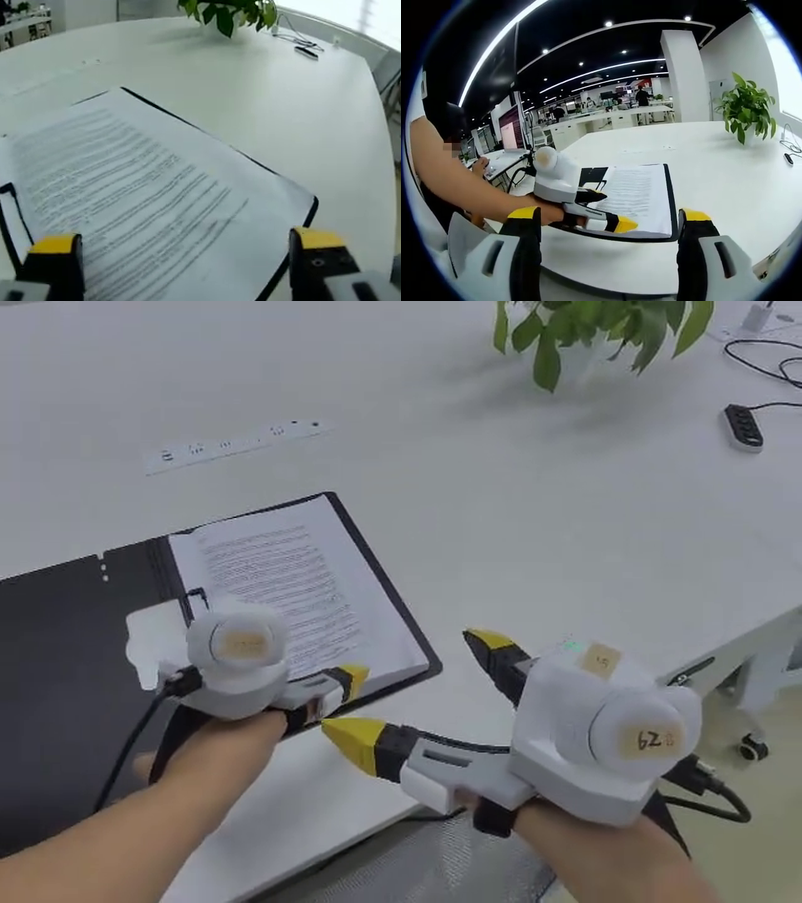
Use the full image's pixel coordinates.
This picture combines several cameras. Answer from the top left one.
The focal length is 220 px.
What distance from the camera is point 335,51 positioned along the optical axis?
1.025 meters

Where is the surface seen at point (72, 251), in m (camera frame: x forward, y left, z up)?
(0.080, 0.056, -0.047)

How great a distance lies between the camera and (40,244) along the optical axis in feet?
0.256

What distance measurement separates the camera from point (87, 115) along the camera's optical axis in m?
0.246

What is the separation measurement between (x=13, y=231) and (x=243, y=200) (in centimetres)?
19.0

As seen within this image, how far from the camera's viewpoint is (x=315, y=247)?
0.261 ft

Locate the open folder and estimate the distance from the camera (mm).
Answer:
(131, 186), 173 mm

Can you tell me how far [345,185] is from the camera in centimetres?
21.3

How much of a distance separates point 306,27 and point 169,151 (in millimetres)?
2249

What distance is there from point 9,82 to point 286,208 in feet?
1.783

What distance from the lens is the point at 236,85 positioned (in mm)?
381

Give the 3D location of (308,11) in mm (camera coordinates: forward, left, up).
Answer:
(1690, -1109, 1355)

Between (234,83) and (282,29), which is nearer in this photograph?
(234,83)

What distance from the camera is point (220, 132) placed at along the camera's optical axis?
0.262 m

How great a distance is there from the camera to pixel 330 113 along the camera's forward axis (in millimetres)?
347

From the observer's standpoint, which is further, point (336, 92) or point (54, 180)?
point (336, 92)

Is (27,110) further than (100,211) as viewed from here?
Yes

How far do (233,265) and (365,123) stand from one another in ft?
1.288
